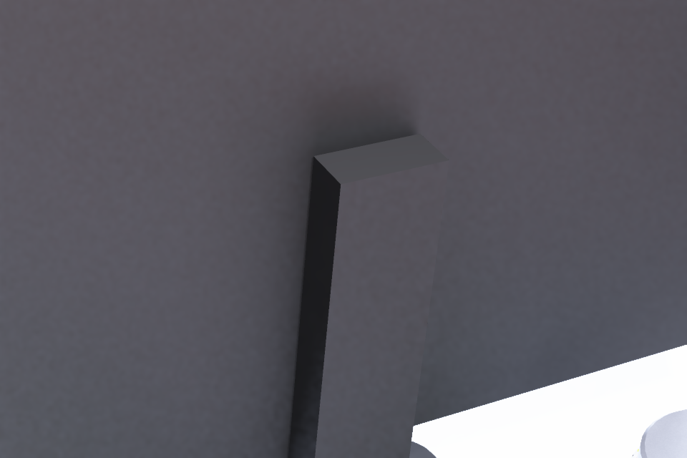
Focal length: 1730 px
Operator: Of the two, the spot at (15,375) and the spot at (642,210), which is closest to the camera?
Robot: Pretty sure it's the spot at (15,375).
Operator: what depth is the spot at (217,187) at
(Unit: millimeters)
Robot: I'd estimate 745 millimetres.
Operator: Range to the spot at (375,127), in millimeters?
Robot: The camera is 771 millimetres from the spot at (375,127).
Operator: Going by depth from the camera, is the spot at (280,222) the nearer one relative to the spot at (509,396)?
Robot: Yep
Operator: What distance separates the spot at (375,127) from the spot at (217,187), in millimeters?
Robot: That's roughly 79 millimetres.
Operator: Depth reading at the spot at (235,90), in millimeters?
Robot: Looks like 722 millimetres.
